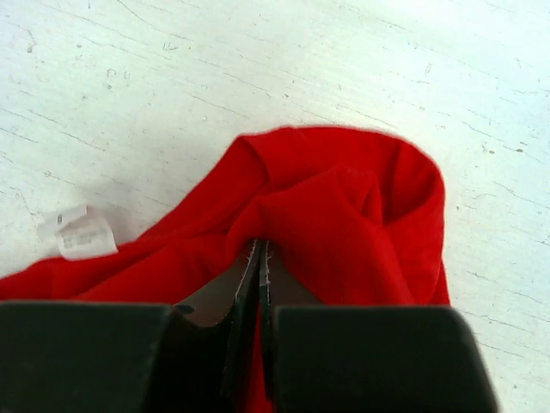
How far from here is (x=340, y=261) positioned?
0.152 meters

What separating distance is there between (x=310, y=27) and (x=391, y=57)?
4.4 cm

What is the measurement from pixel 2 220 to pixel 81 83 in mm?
79

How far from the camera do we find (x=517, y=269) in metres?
0.176

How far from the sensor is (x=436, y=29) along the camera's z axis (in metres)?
0.174

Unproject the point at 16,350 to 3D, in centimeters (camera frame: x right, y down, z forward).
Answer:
(-2.4, 1.3, 3.1)

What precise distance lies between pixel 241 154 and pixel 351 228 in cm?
6.4

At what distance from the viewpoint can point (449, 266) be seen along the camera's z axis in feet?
0.575

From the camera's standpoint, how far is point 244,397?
0.253 ft

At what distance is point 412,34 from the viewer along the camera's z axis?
17.3cm

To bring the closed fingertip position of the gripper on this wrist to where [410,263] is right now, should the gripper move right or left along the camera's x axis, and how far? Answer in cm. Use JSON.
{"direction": "right", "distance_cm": 7.0}

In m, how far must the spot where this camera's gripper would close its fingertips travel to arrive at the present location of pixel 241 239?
0.013

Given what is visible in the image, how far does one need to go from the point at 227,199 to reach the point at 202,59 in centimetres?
7.2

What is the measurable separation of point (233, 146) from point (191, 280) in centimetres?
6.7

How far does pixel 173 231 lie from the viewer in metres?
0.162

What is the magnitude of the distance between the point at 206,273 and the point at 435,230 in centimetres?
11.1

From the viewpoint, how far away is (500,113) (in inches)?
6.90

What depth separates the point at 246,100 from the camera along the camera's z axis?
0.170m

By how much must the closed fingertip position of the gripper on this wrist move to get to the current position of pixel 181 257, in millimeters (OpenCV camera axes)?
(-37, 5, 7)

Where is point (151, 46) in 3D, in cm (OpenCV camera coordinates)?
(-6.2, -8.3, 16.8)

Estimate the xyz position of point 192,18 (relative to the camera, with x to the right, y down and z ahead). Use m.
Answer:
(-0.042, -0.098, 0.169)

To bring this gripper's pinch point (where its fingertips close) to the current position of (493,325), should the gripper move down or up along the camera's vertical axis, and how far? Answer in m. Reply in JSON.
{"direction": "down", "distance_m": 0.044}
